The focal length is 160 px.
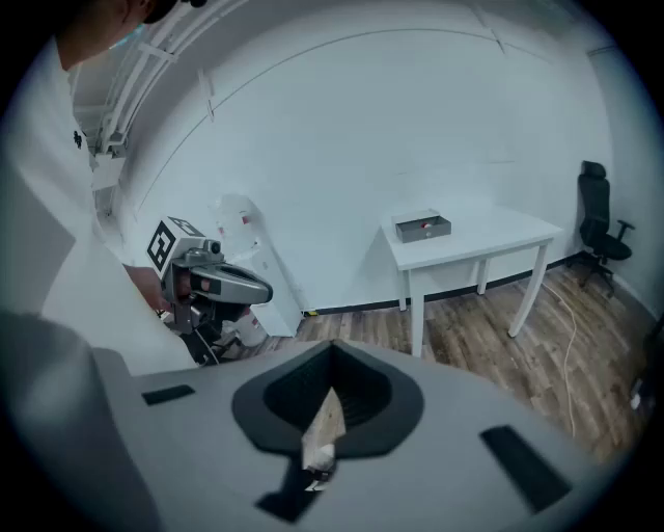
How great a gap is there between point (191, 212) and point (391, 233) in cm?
174.6

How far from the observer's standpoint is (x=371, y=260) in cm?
111.4

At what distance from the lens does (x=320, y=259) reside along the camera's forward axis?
117.5 centimetres

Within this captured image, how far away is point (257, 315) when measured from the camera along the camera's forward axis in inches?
46.69

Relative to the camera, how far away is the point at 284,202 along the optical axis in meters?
1.021

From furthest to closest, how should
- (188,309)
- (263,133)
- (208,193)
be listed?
(208,193), (263,133), (188,309)

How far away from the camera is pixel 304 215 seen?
104.4cm

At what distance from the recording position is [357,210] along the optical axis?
97.6 centimetres

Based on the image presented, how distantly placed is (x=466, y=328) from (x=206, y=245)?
1.367 m

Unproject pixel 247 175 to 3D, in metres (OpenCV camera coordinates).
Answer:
(-0.614, -0.652, 0.966)

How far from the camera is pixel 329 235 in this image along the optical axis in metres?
1.081

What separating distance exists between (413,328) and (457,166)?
100.6 centimetres

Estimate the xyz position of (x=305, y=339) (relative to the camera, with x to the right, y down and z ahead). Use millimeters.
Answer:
(-220, 614, 1216)

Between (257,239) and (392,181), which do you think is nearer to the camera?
(392,181)

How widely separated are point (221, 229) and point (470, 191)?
168.2cm

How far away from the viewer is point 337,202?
0.971 m

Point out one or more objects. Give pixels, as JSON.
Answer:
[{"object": "box", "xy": [423, 224]}]

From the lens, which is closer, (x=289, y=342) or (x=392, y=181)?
(x=392, y=181)
